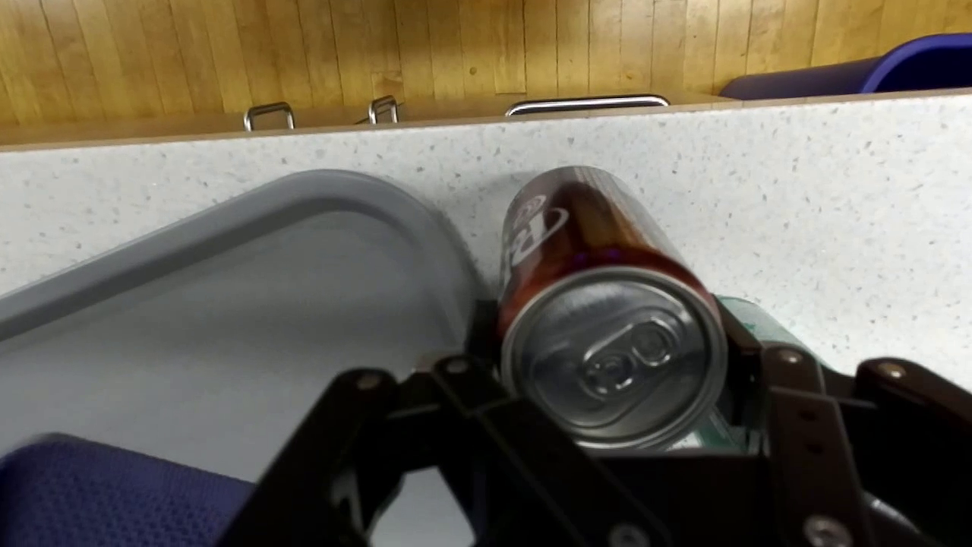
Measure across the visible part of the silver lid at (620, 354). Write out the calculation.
True span ≈ 5.3 cm
Edge pixels: (541, 291), (702, 419)
Span in pixels = √((702 − 541)² + (419 − 291)²) = 206 px
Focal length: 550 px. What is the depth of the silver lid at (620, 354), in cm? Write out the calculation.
Depth = focal length × true span ÷ span in pixels = 550 × 5.3 ÷ 206 = 14.2 cm
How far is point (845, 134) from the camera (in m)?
0.23
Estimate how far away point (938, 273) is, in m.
0.25
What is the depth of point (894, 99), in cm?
22.8
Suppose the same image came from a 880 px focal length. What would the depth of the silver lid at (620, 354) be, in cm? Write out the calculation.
Depth = focal length × true span ÷ span in pixels = 880 × 5.3 ÷ 206 = 22.6 cm
